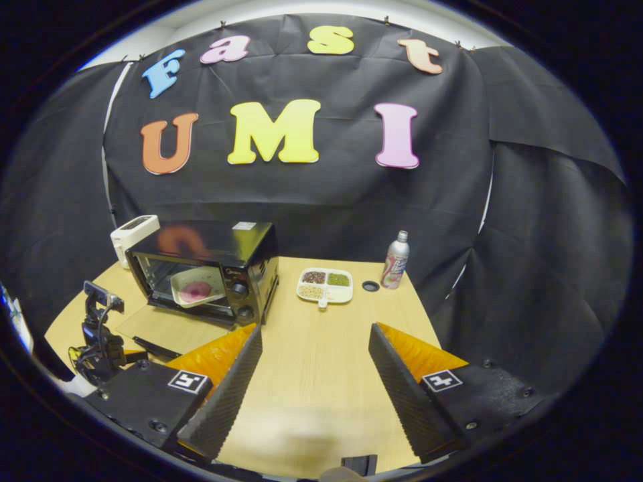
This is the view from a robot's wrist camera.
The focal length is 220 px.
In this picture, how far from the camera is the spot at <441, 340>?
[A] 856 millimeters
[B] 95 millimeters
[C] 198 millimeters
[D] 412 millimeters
A

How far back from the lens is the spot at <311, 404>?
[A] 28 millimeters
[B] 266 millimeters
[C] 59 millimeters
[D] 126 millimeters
B

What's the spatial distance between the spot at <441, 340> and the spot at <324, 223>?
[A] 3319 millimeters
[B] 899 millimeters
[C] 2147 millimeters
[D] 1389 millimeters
B

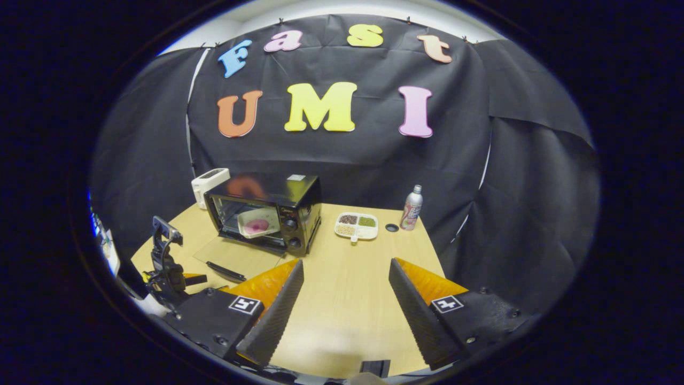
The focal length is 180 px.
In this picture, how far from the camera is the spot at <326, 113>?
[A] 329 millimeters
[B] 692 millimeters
B

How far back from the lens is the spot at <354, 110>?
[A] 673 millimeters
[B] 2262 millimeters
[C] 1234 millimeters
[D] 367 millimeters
A

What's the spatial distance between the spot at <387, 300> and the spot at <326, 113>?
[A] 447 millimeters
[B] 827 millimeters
B

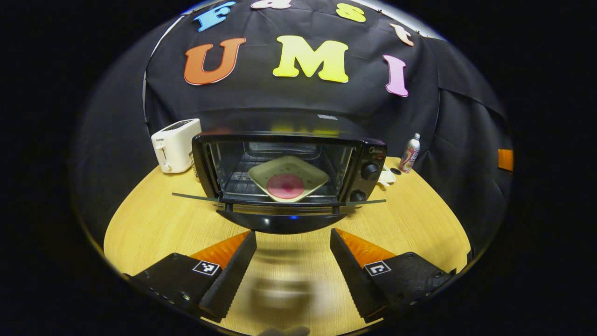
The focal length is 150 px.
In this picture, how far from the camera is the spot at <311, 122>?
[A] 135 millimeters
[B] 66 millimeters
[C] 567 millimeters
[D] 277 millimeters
D

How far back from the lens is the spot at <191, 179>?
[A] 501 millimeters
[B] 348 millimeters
B

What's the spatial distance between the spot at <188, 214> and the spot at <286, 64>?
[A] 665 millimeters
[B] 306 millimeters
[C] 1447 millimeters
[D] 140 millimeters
A

